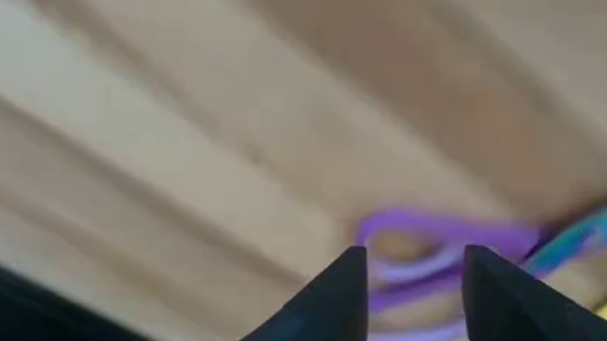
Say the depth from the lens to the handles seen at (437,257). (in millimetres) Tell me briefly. It's 192 mm away.
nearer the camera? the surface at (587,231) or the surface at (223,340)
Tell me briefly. That would be the surface at (587,231).
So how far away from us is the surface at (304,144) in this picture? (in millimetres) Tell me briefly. Somewhere near 177 mm.
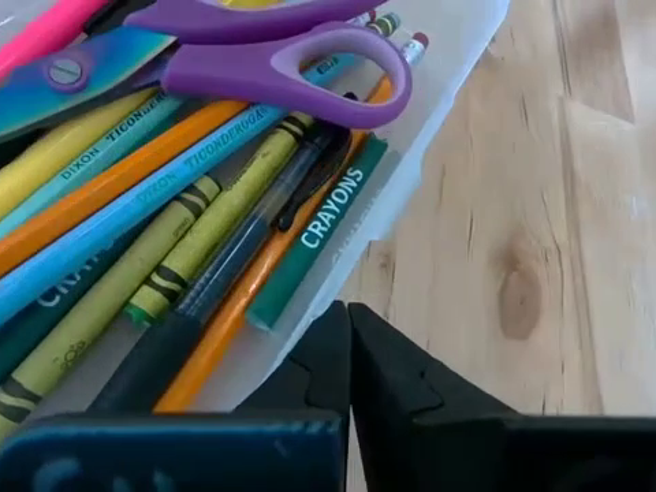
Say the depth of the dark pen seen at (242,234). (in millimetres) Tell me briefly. It's 121 mm away.
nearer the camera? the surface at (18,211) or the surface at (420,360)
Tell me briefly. That would be the surface at (420,360).
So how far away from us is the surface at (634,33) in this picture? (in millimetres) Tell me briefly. Somewhere near 241 mm.
